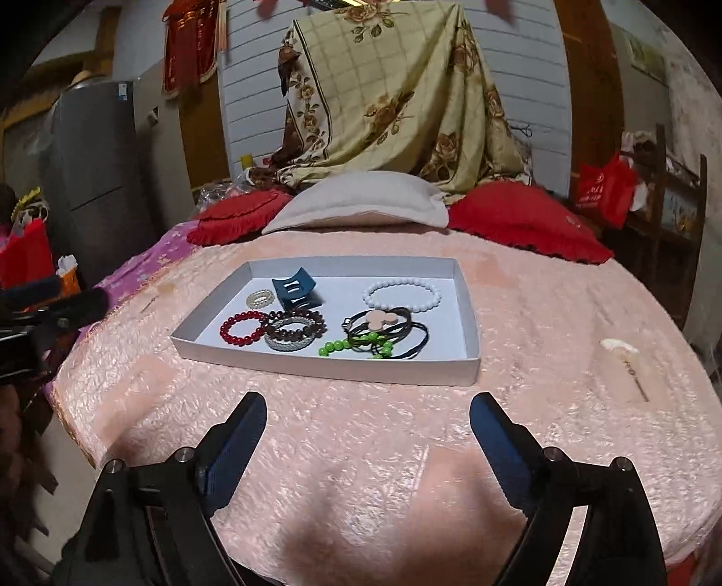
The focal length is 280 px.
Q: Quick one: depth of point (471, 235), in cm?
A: 55.4
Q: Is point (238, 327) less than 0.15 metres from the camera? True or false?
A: False
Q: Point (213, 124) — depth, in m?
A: 1.219
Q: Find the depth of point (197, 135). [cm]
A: 125.3
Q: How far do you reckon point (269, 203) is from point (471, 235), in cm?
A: 50.8
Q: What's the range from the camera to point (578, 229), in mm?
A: 444
